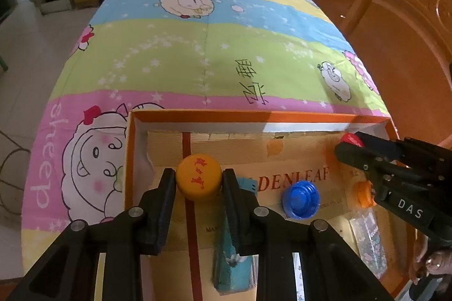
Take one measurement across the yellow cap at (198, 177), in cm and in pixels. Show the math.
Real size ≈ 2.8 cm
Edge pixels: (193, 154), (204, 197)
Size in the image = sqrt((204 - 193)^2 + (197 - 154)^2) = 44 px
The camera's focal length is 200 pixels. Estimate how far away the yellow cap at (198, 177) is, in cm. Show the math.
Depth = focal length * real size / size in the image = 200 * 2.8 / 44 = 12.7 cm
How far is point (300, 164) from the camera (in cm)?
15.4
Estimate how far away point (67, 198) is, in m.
0.116
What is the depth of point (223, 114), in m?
0.134
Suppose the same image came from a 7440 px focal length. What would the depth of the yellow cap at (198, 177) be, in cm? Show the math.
Depth = focal length * real size / size in the image = 7440 * 2.8 / 44 = 473.5 cm
